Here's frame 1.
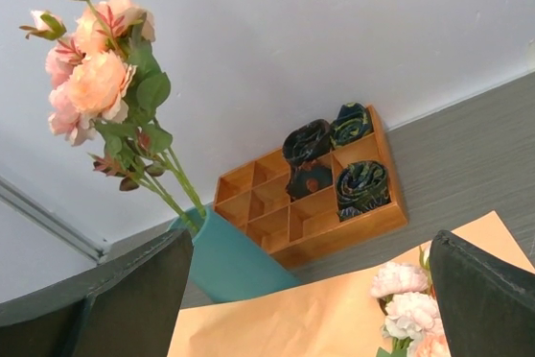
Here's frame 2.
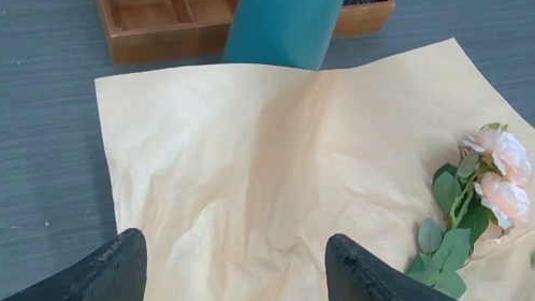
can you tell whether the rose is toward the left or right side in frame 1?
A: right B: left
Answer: B
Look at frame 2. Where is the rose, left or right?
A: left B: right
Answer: B
